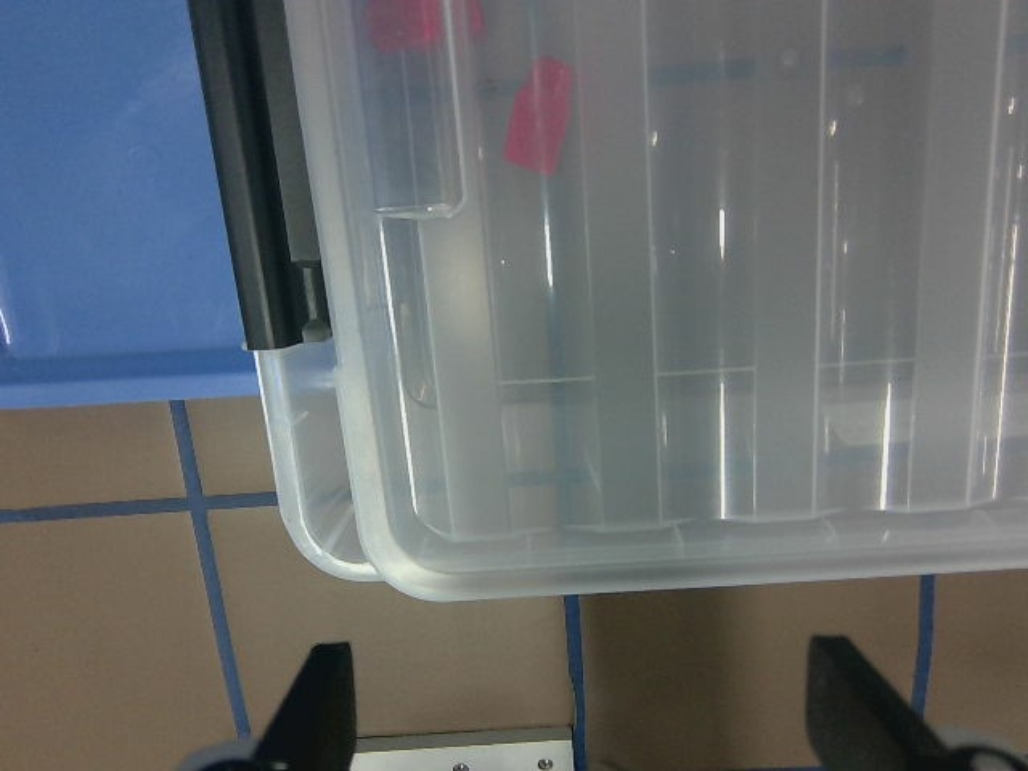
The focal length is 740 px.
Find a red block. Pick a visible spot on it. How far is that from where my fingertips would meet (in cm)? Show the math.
Where the fingertips would meet: at (576, 655), depth ≈ 16.0 cm
Red block: at (540, 118), depth ≈ 27.3 cm
Ahead = object depth - fingertip depth = 27.3 - 16.0 = 11.3 cm
Right of the fingertips ≈ -0.4 cm
Down from the fingertips ≈ -15.6 cm
Total distance = sqrt(ahead^2 + right^2 + down^2) = sqrt(11.3^2 + (-0.4)^2 + (-15.6)^2) = 19.3 cm
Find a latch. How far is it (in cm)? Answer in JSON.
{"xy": [257, 179], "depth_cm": 26.1}
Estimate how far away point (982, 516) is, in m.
0.29
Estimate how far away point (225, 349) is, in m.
0.46
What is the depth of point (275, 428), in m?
0.29
